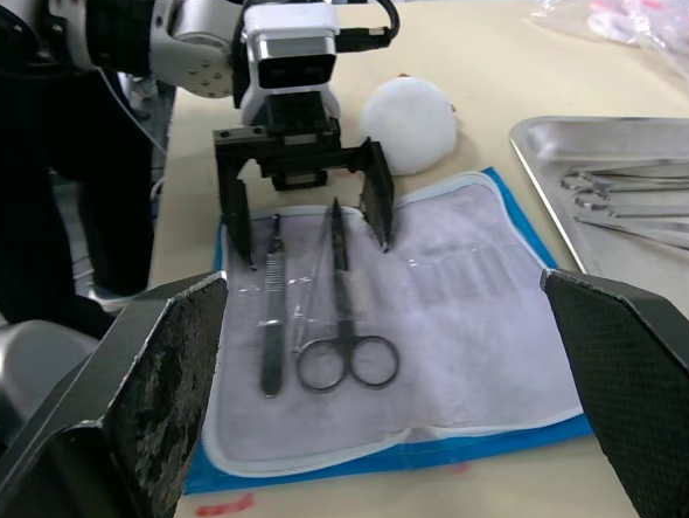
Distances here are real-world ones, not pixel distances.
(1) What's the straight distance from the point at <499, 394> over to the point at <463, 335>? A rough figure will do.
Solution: 3 cm
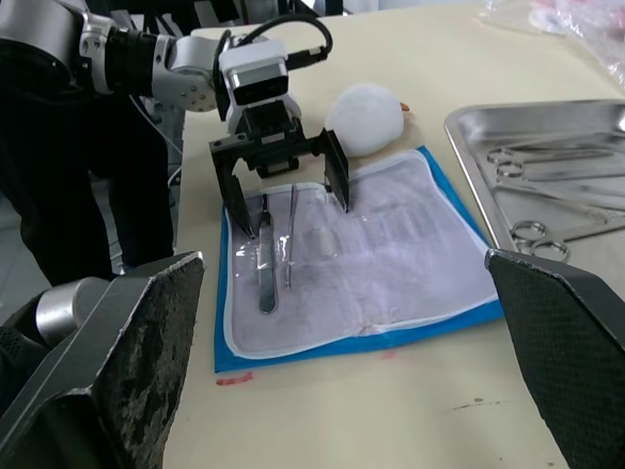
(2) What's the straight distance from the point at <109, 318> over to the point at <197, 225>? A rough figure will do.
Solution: 29 cm
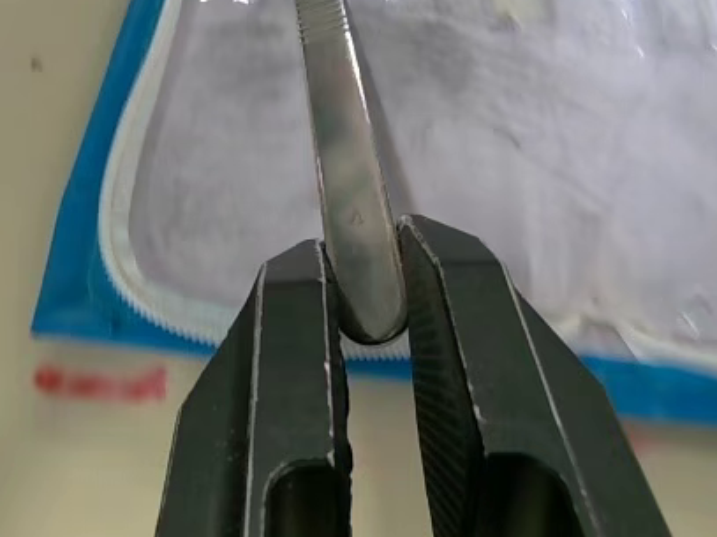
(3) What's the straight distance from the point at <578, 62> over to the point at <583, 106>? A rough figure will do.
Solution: 1 cm
